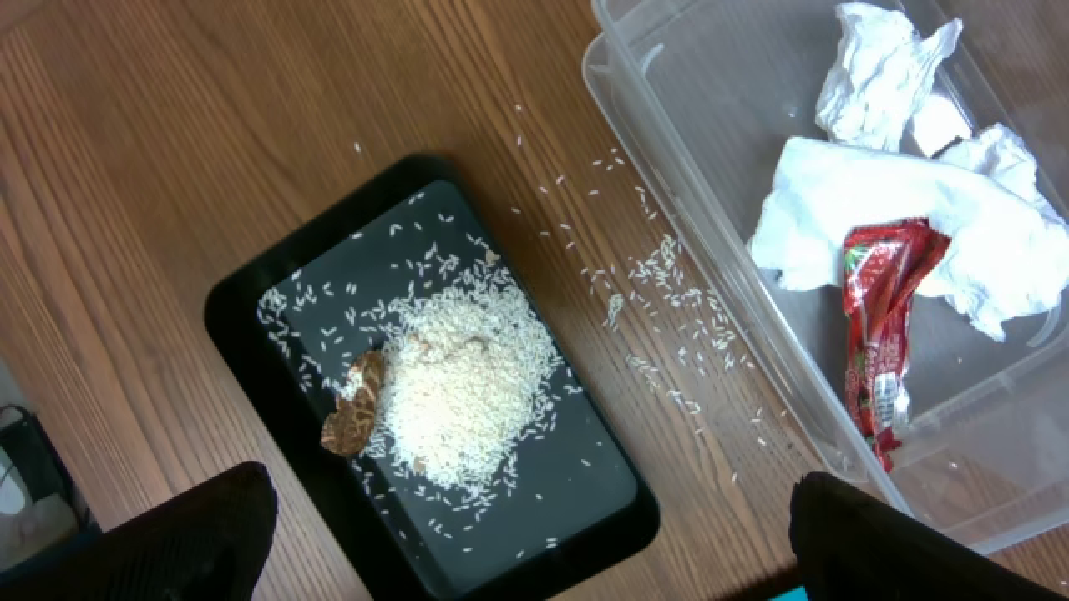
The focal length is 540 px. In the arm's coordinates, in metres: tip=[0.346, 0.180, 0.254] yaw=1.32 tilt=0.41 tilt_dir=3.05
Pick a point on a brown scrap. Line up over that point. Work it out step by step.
Brown scrap: pixel (353, 419)
Spot straight below the gripper: (563, 333)
Offset right in the image ≈ -0.133 m
Offset up in the image ≈ -0.057 m
Image right, in the arm's axes = (cos(yaw), sin(yaw)) = (cos(1.32), sin(1.32)) = (0.248, 0.969)
Image up, in the arm's axes = (-sin(yaw), cos(yaw)) = (-0.969, 0.248)
Move = offset right × image right + offset up × image up = -0.133 × (0.248, 0.969) + (-0.057) × (-0.969, 0.248) = (0.022, -0.143) m
Target = tip + move = (0.346, 0.180) + (0.022, -0.143) = (0.368, 0.037) m
Distance to move = √(0.022² + (-0.143)²) = 0.145 m
Lined up to begin with (within 0.02 m)? 0.145 ≥ 0.02, so no
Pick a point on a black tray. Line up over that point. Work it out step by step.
Black tray: pixel (585, 518)
Spot straight below the gripper: (563, 333)
Offset right in the image ≈ 0.017 m
Offset up in the image ≈ -0.125 m
Image right, in the arm's axes = (cos(yaw), sin(yaw)) = (cos(1.32), sin(1.32)) = (0.248, 0.969)
Image up, in the arm's axes = (-sin(yaw), cos(yaw)) = (-0.969, 0.248)
Move = offset right × image right + offset up × image up = 0.017 × (0.248, 0.969) + (-0.125) × (-0.969, 0.248) = (0.125, -0.015) m
Target = tip + move = (0.346, 0.180) + (0.125, -0.015) = (0.471, 0.165) m
Distance to move = √(0.125² + (-0.015)²) = 0.126 m
Lined up to begin with (within 0.02 m)? 0.126 ≥ 0.02, so no
